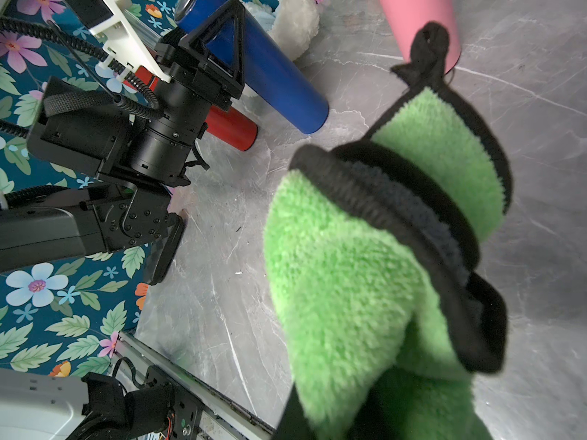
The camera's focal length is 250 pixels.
**Work out how far the spot at pixel (153, 232) is from the camera's viewpoint.
a: 124.3 centimeters
b: 14.2 centimeters
c: 60.3 centimeters
d: 29.3 centimeters**
d

**Judging from the image, how far is the spot at pixel (114, 381) from the spot at pixel (153, 232)?
a: 7.5 centimeters
b: 14.8 centimeters
c: 29.0 centimeters**
c

**From this vantage point, how far off is the spot at pixel (472, 38)?
a: 26.8 centimeters
b: 55.9 centimeters
c: 12.9 centimeters
d: 116.4 centimeters**
a

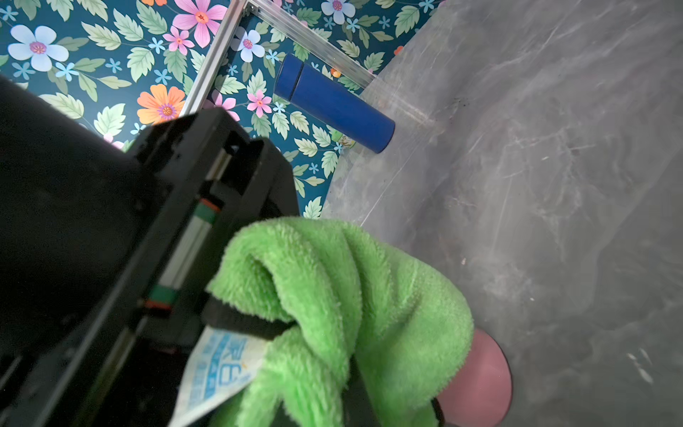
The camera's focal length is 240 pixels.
**Work out how far the spot at pixel (532, 339) is from the camera's viewpoint.
a: 15.8 centimeters
b: 26.7 centimeters
c: 9.3 centimeters
d: 45.2 centimeters**
a

**Judging from the image, how far is the spot at pixel (164, 38) from the spot at pixel (559, 398)?
a: 54.3 centimeters
b: 83.8 centimeters**
b

**From this vantage point, how far off is the spot at pixel (586, 392)?
a: 25.6 centimeters
b: 12.9 centimeters
c: 6.5 centimeters
d: 50.7 centimeters**
b

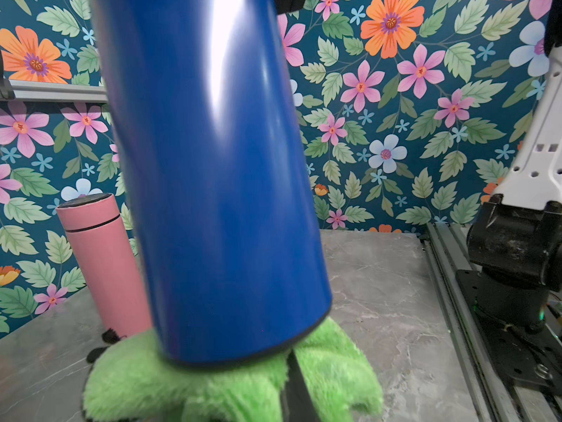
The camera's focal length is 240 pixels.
**Work out how far the spot at pixel (549, 267) is from the camera's viewpoint.
a: 25.6 centimeters
b: 12.5 centimeters**
a

**Judging from the image, how far is the spot at pixel (88, 76) from the spot at pixel (400, 288)?
a: 78.6 centimeters
b: 45.7 centimeters**
a

**From this vantage point, how far off is the spot at pixel (521, 85)?
a: 18.1 centimeters
b: 29.5 centimeters
c: 48.0 centimeters
d: 11.1 centimeters**
c

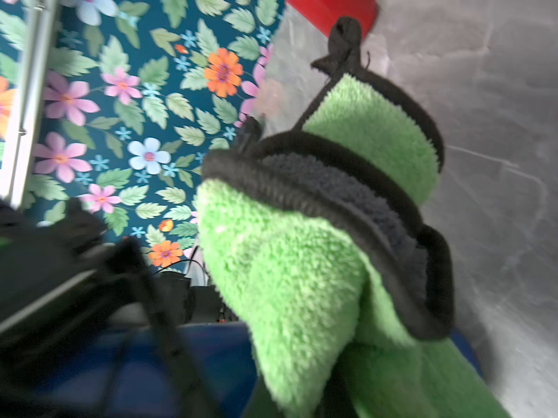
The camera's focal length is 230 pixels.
**Work out how far the spot at pixel (511, 232) is from the camera's viewpoint.
a: 28.6 centimeters
b: 4.0 centimeters
c: 7.7 centimeters
d: 14.8 centimeters**
d

**Judging from the image, how far is the spot at pixel (480, 68) from the spot at pixel (217, 218)?
a: 5.9 centimeters
b: 12.0 centimeters
c: 24.1 centimeters**
c

**From this vantage point, how far off is the spot at pixel (217, 218)?
a: 6.7 centimeters
b: 3.5 centimeters**
a

